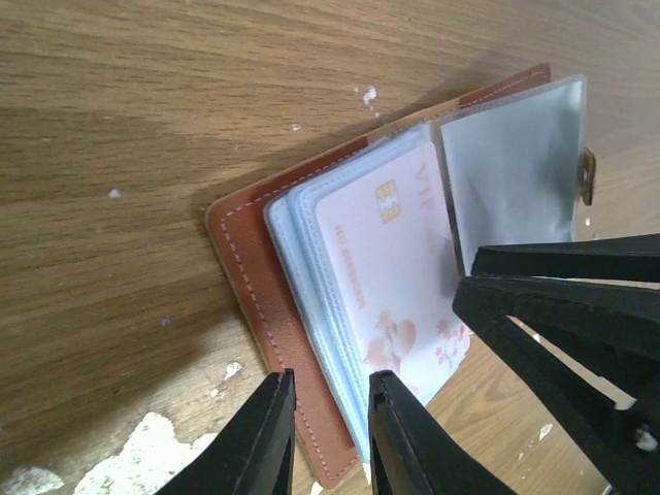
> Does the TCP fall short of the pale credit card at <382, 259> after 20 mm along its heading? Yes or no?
Yes.
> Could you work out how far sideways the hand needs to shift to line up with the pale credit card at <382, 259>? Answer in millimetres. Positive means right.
15
